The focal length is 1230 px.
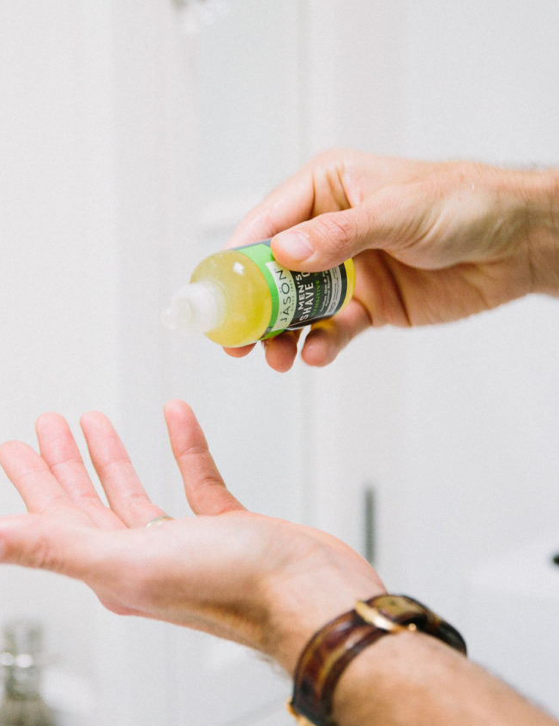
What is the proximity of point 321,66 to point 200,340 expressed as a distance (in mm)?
355

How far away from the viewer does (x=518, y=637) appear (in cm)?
121

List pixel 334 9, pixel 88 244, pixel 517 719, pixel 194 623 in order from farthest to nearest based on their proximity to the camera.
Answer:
pixel 334 9, pixel 88 244, pixel 194 623, pixel 517 719

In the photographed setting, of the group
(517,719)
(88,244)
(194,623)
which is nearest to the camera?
(517,719)

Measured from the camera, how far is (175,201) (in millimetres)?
1171

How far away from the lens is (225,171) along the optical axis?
127cm

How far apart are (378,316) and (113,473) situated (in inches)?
11.4

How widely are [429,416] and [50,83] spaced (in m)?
0.63

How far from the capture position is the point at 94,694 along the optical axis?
116cm

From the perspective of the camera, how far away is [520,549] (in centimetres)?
131

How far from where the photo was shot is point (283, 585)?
62 centimetres

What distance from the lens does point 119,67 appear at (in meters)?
1.09

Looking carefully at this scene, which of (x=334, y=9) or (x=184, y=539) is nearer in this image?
(x=184, y=539)

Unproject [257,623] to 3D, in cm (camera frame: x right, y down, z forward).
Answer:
(-1, 13, 62)

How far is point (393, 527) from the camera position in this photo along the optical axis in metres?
1.53

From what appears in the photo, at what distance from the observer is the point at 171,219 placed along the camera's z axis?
117 centimetres

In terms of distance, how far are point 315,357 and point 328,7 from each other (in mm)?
592

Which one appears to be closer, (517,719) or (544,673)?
(517,719)

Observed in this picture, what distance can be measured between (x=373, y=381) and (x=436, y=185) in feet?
2.15

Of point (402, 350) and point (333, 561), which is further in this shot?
point (402, 350)

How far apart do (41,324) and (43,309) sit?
14mm

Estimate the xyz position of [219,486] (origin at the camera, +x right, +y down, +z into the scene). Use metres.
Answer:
(-0.04, 0.08, 0.77)

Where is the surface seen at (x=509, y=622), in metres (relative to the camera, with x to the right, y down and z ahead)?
(0.23, 0.26, 1.22)
